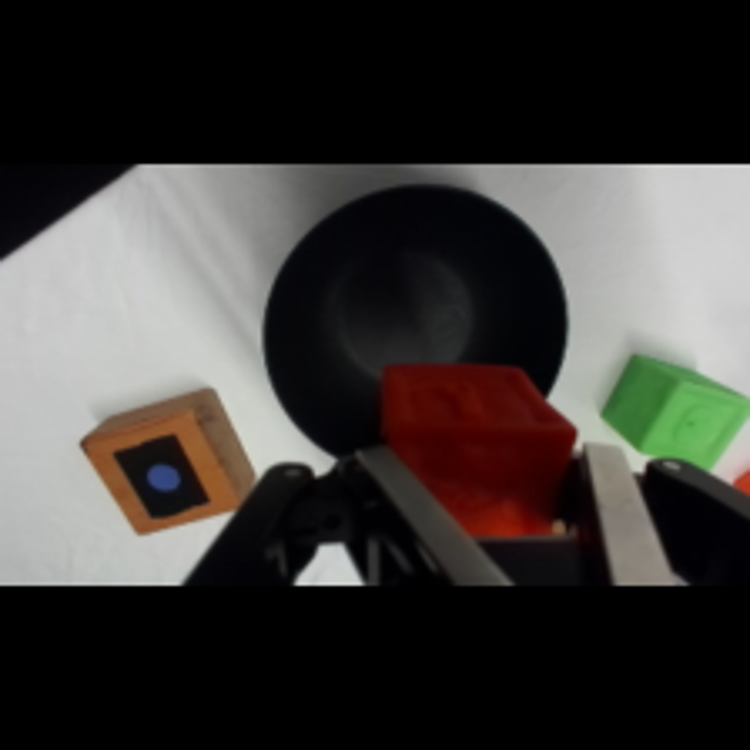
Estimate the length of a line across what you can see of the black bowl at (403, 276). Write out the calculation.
Real span ≈ 16.6 cm
Opposite edges: (267, 353), (555, 265)
Span in pixels = √((555 − 267)² + (353 − 265)²) = 301 px
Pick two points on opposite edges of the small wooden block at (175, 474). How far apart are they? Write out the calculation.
Real span ≈ 8.8 cm
Opposite edges: (145, 410), (196, 519)
Span in pixels = √((196 − 145)² + (519 − 410)²) = 120 px
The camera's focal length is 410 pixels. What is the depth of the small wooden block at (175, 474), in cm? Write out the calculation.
Depth = focal length × real span ÷ span in pixels = 410 × 8.8 ÷ 120 = 30.1 cm
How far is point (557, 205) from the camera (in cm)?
26.2
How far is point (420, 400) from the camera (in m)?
0.131
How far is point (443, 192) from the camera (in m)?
0.203
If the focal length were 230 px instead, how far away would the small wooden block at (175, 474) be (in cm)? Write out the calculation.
Depth = focal length × real span ÷ span in pixels = 230 × 8.8 ÷ 120 = 16.9 cm
